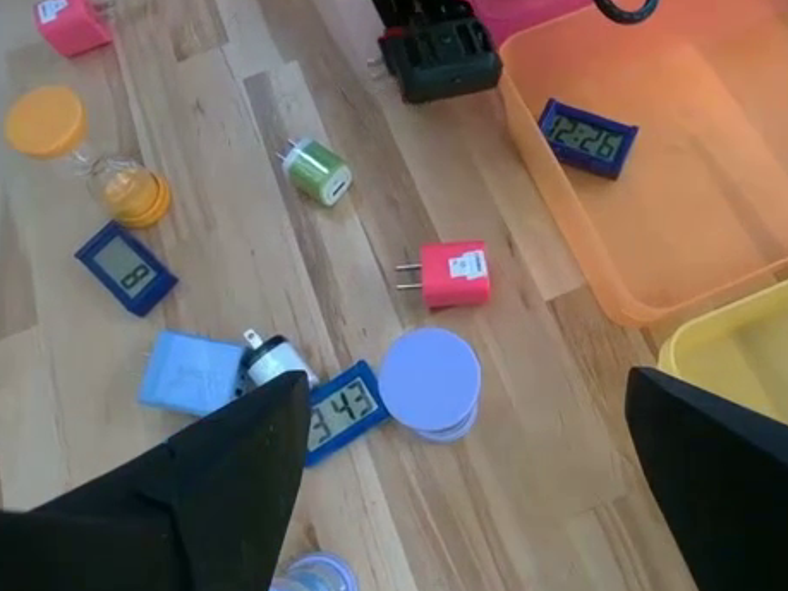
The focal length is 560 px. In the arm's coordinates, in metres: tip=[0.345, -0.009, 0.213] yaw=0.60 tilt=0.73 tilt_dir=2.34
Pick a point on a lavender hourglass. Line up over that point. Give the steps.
Lavender hourglass: pixel (430, 383)
Where the gripper would land: (503, 463)
Error right in the image ≈ -0.027 m
Error up in the image ≈ 0.026 m
Image right, in the arm's axes = (cos(yaw), sin(yaw)) = (cos(0.60), sin(0.60)) = (0.825, 0.565)
Image up, in the arm's axes = (-sin(yaw), cos(yaw)) = (-0.565, 0.825)
Move = error right × image right + error up × image up = -0.027 × (0.825, 0.565) + 0.026 × (-0.565, 0.825) = (-0.037, 0.006) m
Target = tip + move = (0.345, -0.009) + (-0.037, 0.006) = (0.308, -0.003) m
Distance to move = √((-0.037)² + 0.006²) = 0.037 m
Lined up already (within 0.02 m)? 0.037 ≥ 0.02, so no
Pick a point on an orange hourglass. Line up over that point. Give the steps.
Orange hourglass: pixel (52, 126)
Where the gripper would land: (503, 463)
Error right in the image ≈ -0.233 m
Error up in the image ≈ 0.169 m
Image right, in the arm's axes = (cos(yaw), sin(yaw)) = (cos(0.60), sin(0.60)) = (0.825, 0.565)
Image up, in the arm's axes = (-sin(yaw), cos(yaw)) = (-0.565, 0.825)
Move = error right × image right + error up × image up = -0.233 × (0.825, 0.565) + 0.169 × (-0.565, 0.825) = (-0.288, 0.008) m
Target = tip + move = (0.345, -0.009) + (-0.288, 0.008) = (0.057, -0.001) m
Distance to move = √((-0.288)² + 0.008²) = 0.288 m
Lined up already (within 0.02 m)? 0.288 ≥ 0.02, so no
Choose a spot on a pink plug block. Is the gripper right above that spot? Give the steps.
Pink plug block: pixel (457, 272)
Where the gripper would land: (503, 463)
Error right in the image ≈ -0.020 m
Error up in the image ≈ 0.103 m
Image right, in the arm's axes = (cos(yaw), sin(yaw)) = (cos(0.60), sin(0.60)) = (0.825, 0.565)
Image up, in the arm's axes = (-sin(yaw), cos(yaw)) = (-0.565, 0.825)
Move = error right × image right + error up × image up = -0.020 × (0.825, 0.565) + 0.103 × (-0.565, 0.825) = (-0.075, 0.074) m
Target = tip + move = (0.345, -0.009) + (-0.075, 0.074) = (0.270, 0.065) m
Distance to move = √((-0.075)² + 0.074²) = 0.105 m
Lined up (within 0.02 m)? 0.105 ≥ 0.02, so no
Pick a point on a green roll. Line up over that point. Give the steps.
Green roll: pixel (316, 174)
Where the gripper would land: (503, 463)
Error right in the image ≈ -0.108 m
Error up in the image ≈ 0.175 m
Image right, in the arm's axes = (cos(yaw), sin(yaw)) = (cos(0.60), sin(0.60)) = (0.825, 0.565)
Image up, in the arm's axes = (-sin(yaw), cos(yaw)) = (-0.565, 0.825)
Move = error right × image right + error up × image up = -0.108 × (0.825, 0.565) + 0.175 × (-0.565, 0.825) = (-0.188, 0.083) m
Target = tip + move = (0.345, -0.009) + (-0.188, 0.083) = (0.157, 0.074) m
Distance to move = √((-0.188)² + 0.083²) = 0.206 m
Lined up already (within 0.02 m)? 0.206 ≥ 0.02, so no
